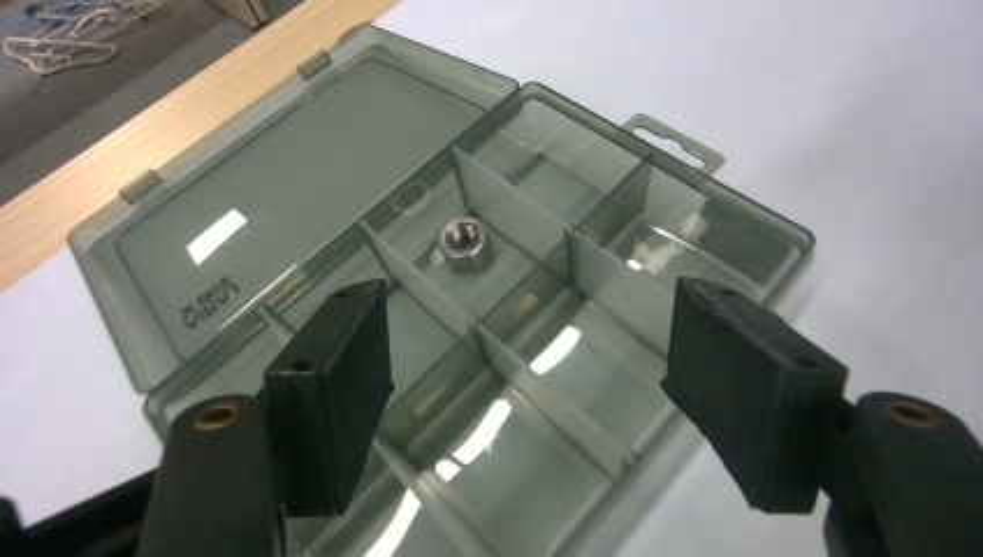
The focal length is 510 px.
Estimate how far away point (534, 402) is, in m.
0.187
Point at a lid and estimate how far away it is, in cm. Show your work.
Pixel: (207, 233)
Edges: (105, 315), (435, 51)
Size in the image = √((435 − 105)² + (315 − 51)²) = 423 px
Actual size ≈ 20.1 cm
Distance = focal length × actual size ÷ size in the image = 510 × 20.1 ÷ 423 = 24.2 cm
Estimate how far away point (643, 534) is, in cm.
16.6
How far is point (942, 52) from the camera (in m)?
0.249
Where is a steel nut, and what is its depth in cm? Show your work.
Pixel: (464, 247)
Edges: (456, 218), (473, 269)
Size in the image = √((473 − 456)² + (269 − 218)²) = 54 px
Actual size ≈ 2.4 cm
Distance = focal length × actual size ÷ size in the image = 510 × 2.4 ÷ 54 = 22.7 cm
